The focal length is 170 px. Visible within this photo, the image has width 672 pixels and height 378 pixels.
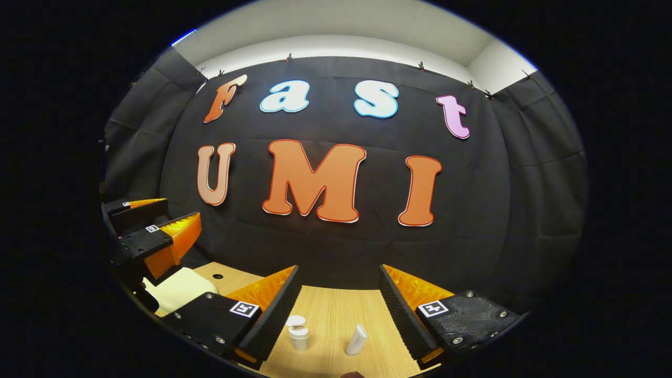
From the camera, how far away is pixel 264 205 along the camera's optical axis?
592 millimetres

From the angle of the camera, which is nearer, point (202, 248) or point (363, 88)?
point (363, 88)

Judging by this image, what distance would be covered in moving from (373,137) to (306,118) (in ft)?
0.89

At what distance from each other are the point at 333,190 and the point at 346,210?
3.56 inches

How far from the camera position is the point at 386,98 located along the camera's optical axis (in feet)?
1.86

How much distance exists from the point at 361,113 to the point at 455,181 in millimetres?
498

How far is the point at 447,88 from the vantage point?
54.1 centimetres

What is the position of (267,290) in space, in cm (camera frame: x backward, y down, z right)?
(-9.5, 7.8, -5.0)

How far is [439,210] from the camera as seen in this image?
58.1 centimetres

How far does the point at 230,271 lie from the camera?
2.056 feet

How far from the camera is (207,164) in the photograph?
0.59 metres

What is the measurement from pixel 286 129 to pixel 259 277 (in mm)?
744

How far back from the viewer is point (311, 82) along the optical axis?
580 millimetres

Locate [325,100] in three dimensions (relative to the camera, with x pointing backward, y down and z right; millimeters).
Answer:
(-578, -433, -45)

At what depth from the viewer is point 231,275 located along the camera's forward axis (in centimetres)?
58.5

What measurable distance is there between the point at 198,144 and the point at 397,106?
0.95 m

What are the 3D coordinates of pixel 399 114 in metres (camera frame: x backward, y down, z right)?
(-0.566, -0.363, 0.248)

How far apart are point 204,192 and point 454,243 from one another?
45.77 inches

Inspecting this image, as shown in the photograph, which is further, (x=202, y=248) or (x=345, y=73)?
(x=202, y=248)

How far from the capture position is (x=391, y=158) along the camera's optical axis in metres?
0.57
